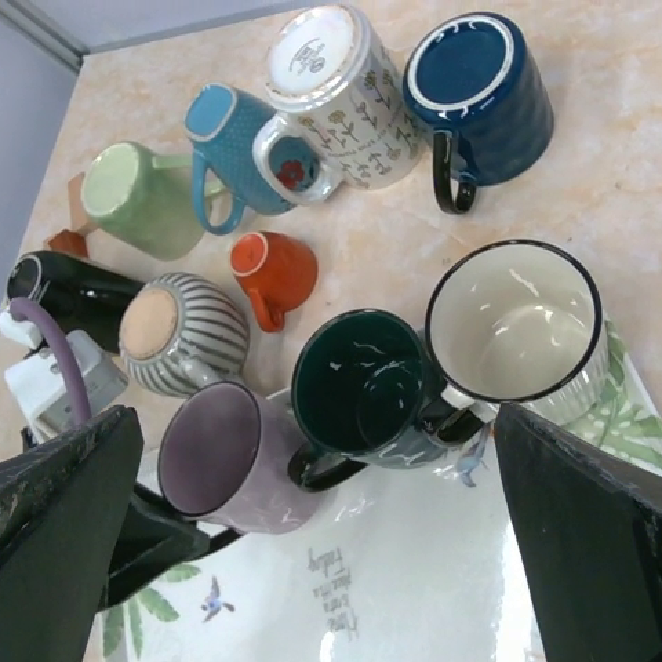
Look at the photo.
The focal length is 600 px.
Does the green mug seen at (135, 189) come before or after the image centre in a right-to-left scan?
After.
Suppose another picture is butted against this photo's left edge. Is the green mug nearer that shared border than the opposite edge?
Yes.
